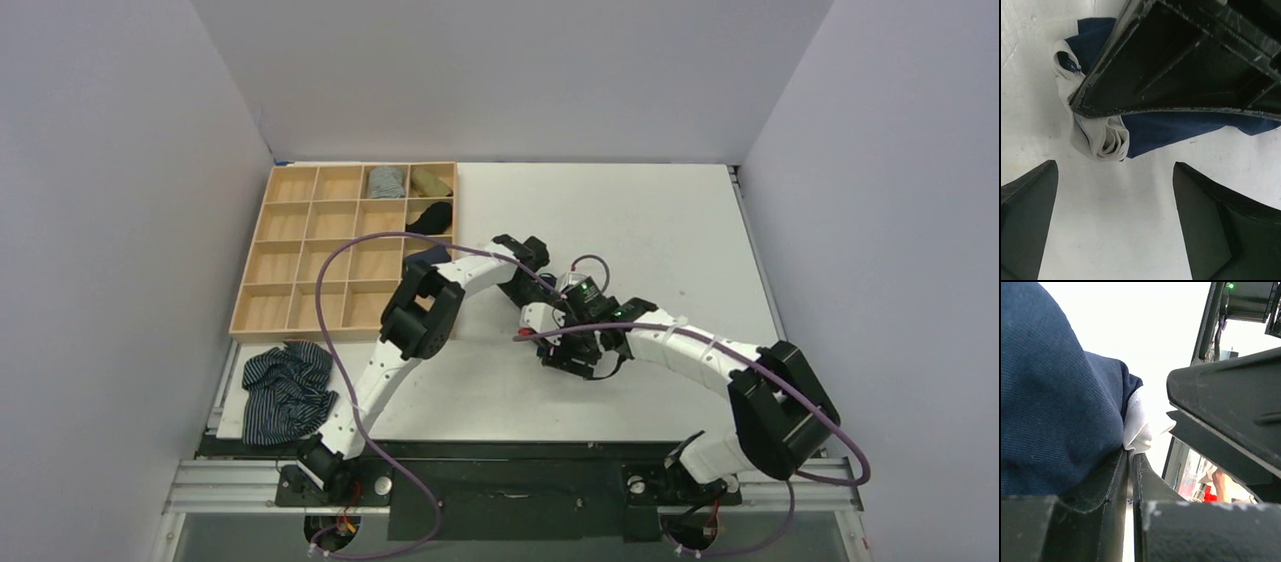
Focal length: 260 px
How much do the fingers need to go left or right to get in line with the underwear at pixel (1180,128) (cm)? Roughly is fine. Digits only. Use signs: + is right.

4

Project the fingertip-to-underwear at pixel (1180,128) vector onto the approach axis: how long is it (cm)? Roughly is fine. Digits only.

3

